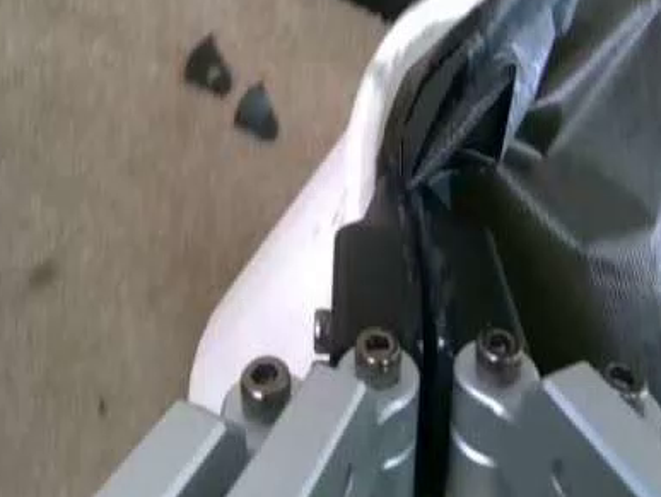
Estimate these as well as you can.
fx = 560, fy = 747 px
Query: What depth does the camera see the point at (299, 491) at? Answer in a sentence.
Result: I'd estimate 2.7 inches.
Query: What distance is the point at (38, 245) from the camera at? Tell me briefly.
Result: Depth: 15.7 inches.
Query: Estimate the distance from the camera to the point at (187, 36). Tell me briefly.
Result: Approximately 20.2 inches.
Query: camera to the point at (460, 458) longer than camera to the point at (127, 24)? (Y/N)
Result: N
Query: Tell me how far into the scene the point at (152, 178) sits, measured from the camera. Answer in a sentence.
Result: It's 18.2 inches away.
